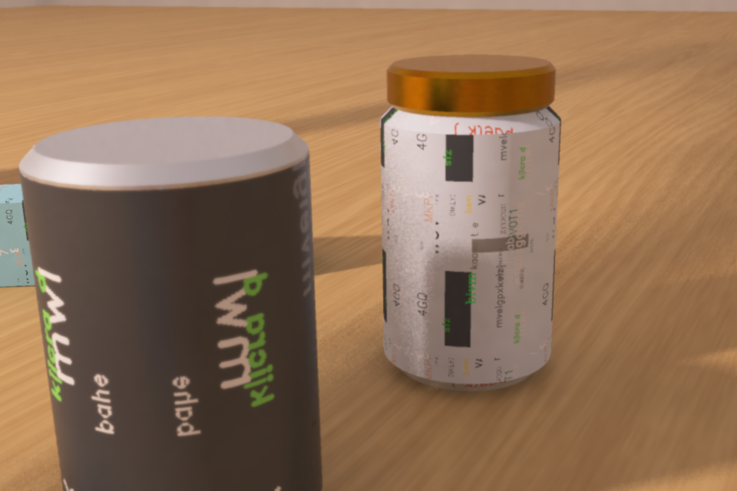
Query: Checking: how far is the can at pixel (177, 304) from my camera right now, in inches?
Result: 8.4 inches
Query: Could you estimate how far the jar at pixel (469, 218) is from the camera, in inches?
Result: 12.3 inches
Query: the camera and the point at (295, 438) more than 20 inches apart?
Result: no
Query: What's the distance from my viewpoint to the point at (275, 193), in inches?
Result: 8.7 inches
Query: How far are the jar at pixel (469, 218) and the point at (14, 222) from each other, in inches?
Result: 9.7 inches
